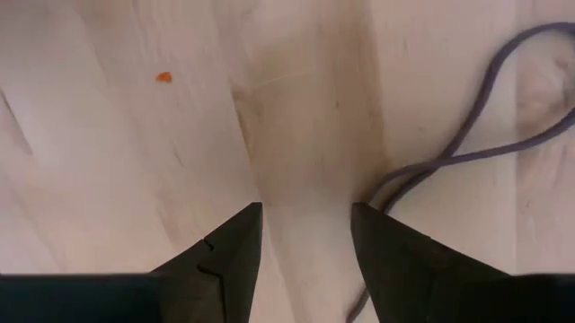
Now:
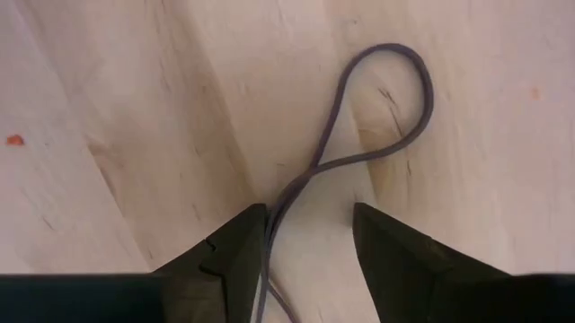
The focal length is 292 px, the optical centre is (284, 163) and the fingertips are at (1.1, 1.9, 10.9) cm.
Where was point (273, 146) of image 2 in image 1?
[419, 109]
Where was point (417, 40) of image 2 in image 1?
out of view
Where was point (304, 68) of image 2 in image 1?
[472, 30]
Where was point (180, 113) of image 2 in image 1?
[328, 62]
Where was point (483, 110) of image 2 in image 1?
out of view
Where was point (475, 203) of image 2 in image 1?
out of view
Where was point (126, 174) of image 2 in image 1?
[262, 120]
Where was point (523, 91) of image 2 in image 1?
out of view
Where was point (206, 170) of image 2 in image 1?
[342, 125]
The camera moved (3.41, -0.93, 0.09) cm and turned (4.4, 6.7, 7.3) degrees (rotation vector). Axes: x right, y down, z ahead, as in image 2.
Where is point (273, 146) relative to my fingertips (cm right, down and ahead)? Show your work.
In image 1: (419, 109)
Lens distortion: small
With the camera's turn undone = (419, 109) rotated by (-4.4, -6.7, -7.3) degrees = (372, 120)
Disparity in x = 372 - 273 = 99 px
Pixels from centre = 372 - 284 = 88 px
Depth = (focal length * move right - pixels from centre * move ahead) / disparity = (292 * 3.41 - 88 * 0.09) / 99 = (995.72 - 7.92) / 99 = 987.8 / 99 = 10.0 cm
Right of the camera = (x - centre x) * depth / focal length = (273 - 284) * 10.0 / 292 = -0.4 cm
Down from the camera = (y - centre y) * depth / focal length = (146 - 163) * 10.0 / 292 = -0.6 cm
Offset = (right, down, depth) - fingertips = (-0.4, -0.6, 10.0) - (1.1, 1.9, 10.9) = (-1.5, -2.5, -0.9) cm
Between the fingers? no
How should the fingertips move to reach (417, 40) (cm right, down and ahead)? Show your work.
In image 1: out of view, so can't triangulate
Depth by eye ≈ 9.1 cm
Right of the camera = (x - centre x) * depth / focal length = (417 - 284) * 9.1 / 292 = 4.1 cm
Down from the camera = (y - centre y) * depth / focal length = (40 - 163) * 9.1 / 292 = -3.8 cm
Offset = (right, down, depth) - fingertips = (4.1, -3.8, 9.1) - (1.1, 1.9, 10.9) = (3.0, -5.7, -1.8) cm
Between the fingers? no
